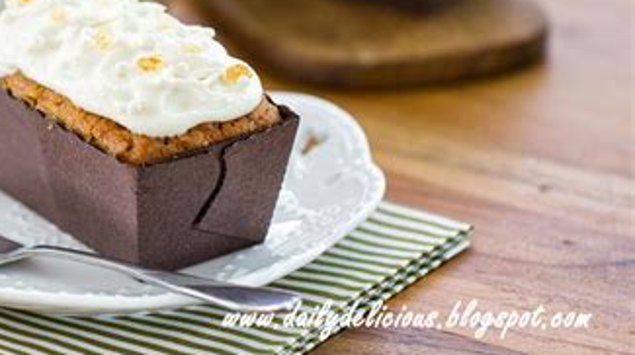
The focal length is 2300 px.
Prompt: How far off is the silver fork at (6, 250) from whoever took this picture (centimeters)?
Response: 71.5 cm

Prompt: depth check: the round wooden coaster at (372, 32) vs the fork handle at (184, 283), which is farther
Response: the round wooden coaster

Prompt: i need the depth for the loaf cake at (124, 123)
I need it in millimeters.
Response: 690 mm

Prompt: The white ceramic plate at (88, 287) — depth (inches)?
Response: 27.7 in

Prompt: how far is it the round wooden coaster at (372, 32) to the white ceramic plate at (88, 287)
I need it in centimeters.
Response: 23.4 cm

